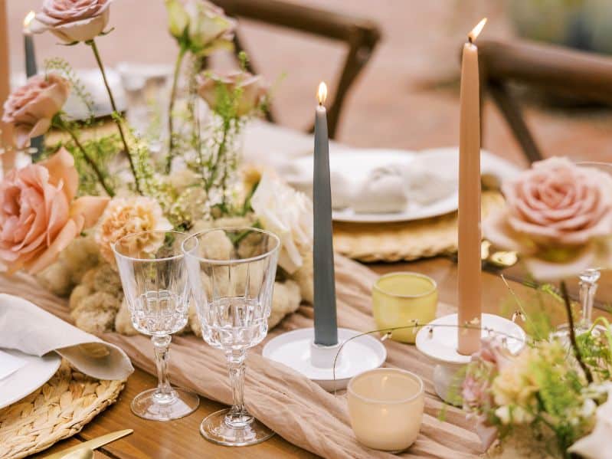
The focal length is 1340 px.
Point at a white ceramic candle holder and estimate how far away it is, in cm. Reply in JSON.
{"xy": [325, 355], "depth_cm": 116.0}
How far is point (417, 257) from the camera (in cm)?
139.0
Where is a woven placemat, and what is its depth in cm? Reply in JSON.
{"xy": [404, 235], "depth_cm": 142.5}
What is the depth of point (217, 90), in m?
1.288
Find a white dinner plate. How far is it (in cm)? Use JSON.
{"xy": [382, 159], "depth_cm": 165.4}
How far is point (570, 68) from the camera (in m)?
1.863
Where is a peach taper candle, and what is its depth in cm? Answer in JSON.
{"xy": [469, 202], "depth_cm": 104.5}
